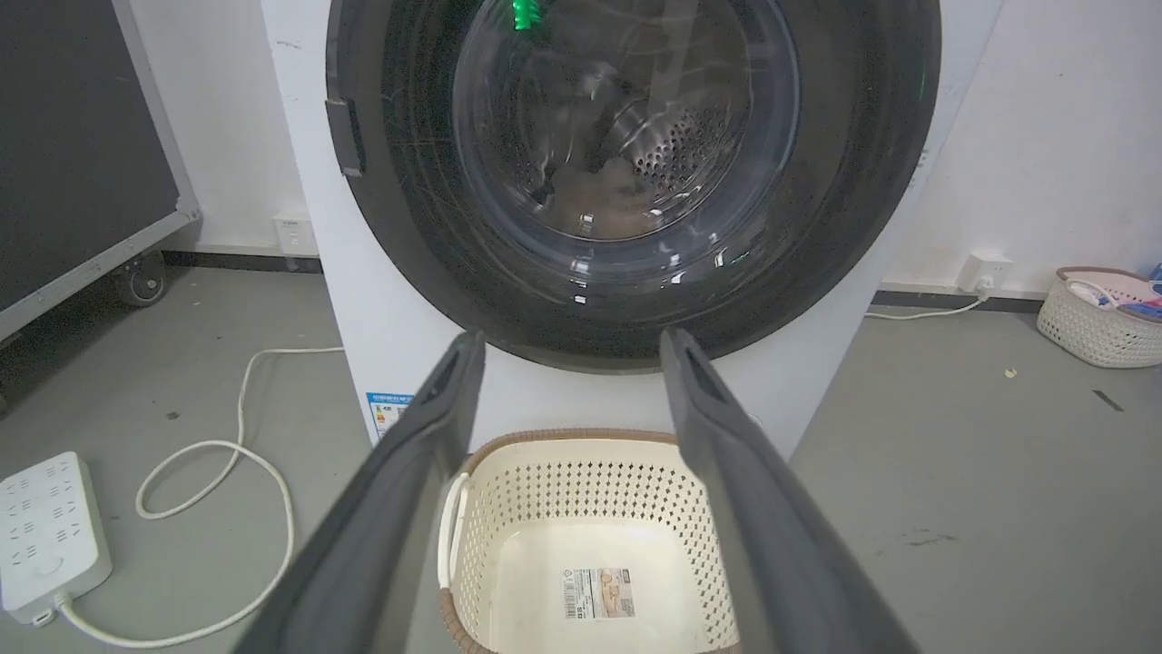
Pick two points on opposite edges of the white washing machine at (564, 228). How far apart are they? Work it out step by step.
Actual size ~ 60.9 cm
Edge pixels: (313, 228), (903, 228)
Apparent size = 903 - 313 = 590 px
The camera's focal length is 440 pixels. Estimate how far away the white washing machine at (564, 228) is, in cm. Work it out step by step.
Distance from the camera = focal length * actual size / apparent size = 440 * 60.9 / 590 = 45.4 cm
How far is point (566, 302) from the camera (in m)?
0.47
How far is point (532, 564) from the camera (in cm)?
54.9
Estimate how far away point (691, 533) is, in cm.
55.6
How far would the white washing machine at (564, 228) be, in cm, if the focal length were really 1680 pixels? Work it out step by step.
Distance from the camera = focal length * actual size / apparent size = 1680 * 60.9 / 590 = 173.4 cm
